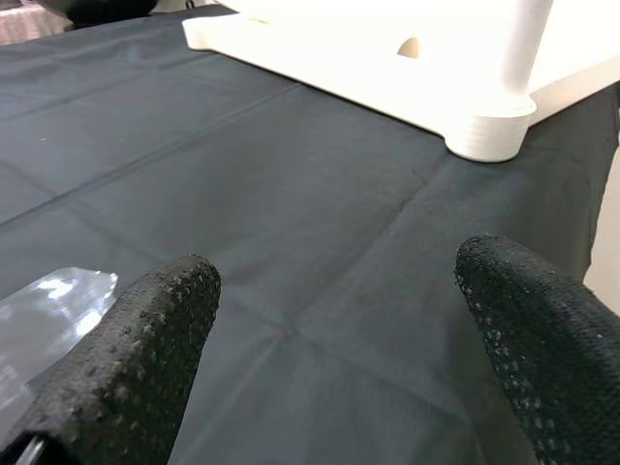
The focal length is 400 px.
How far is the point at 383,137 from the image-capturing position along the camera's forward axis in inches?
13.42

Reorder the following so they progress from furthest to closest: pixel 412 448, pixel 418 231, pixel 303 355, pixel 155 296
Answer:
pixel 418 231 > pixel 303 355 > pixel 412 448 > pixel 155 296

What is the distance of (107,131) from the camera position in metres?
0.360

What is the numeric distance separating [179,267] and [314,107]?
339 mm

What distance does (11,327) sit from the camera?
0.174 m

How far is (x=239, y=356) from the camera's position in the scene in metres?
0.174

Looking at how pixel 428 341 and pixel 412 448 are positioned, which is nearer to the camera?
pixel 412 448

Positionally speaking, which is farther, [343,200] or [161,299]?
[343,200]

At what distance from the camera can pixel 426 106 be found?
325 mm

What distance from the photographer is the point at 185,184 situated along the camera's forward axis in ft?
0.936

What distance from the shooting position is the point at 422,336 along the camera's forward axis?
0.599 feet

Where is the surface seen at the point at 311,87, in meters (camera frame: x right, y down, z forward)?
(-0.005, -0.159, 0.441)

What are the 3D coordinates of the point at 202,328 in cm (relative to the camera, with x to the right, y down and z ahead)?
(-2.6, 2.2, 8.9)

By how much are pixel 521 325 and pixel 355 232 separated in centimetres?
16.8

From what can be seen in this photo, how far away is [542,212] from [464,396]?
5.97 inches

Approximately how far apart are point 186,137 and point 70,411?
32.1 centimetres

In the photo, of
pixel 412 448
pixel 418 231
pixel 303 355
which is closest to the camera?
pixel 412 448

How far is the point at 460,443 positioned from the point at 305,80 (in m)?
0.377

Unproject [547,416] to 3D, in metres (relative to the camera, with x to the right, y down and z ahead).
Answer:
(0.040, 0.032, 0.068)

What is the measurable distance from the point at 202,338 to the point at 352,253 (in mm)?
145

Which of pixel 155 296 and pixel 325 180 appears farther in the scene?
pixel 325 180

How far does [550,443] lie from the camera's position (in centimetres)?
6.7

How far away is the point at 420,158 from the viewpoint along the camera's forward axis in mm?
311
